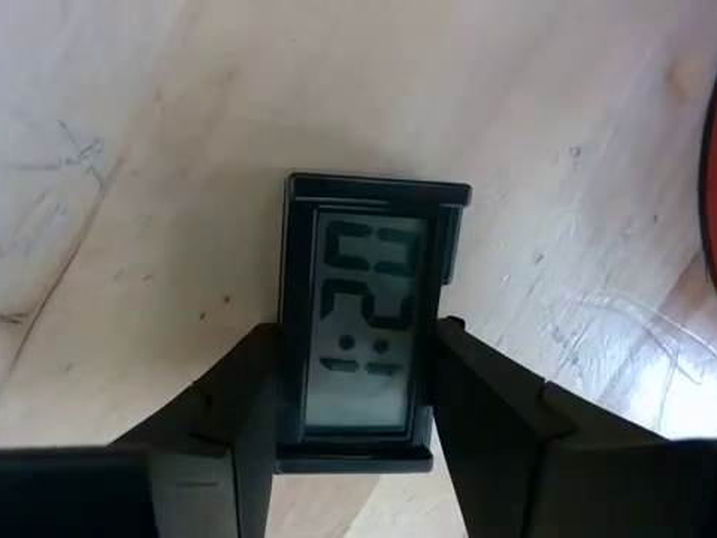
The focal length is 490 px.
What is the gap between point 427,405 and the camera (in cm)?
10.3

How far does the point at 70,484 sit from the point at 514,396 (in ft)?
0.191

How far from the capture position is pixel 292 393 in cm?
9.8

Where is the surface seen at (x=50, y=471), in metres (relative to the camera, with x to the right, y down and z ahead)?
(-0.021, 0.014, 0.032)

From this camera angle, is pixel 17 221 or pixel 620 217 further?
pixel 620 217

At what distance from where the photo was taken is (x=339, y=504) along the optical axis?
4.79 inches

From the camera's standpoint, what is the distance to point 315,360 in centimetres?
9.9

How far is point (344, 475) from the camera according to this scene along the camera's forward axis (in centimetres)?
12.0

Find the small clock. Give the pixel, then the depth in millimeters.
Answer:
(362, 323), 98 millimeters

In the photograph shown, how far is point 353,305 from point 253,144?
3.9 cm

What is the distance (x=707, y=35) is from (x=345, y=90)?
0.084m

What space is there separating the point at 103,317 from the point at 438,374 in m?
0.070

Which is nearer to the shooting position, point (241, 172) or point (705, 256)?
point (241, 172)

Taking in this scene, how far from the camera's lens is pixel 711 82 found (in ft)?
0.388

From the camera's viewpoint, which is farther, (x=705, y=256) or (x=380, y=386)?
(x=705, y=256)

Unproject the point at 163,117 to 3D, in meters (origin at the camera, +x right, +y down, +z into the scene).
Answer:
(-0.039, -0.030, 0.094)

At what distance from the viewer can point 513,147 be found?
111 mm

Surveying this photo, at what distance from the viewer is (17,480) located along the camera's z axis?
0.032 meters
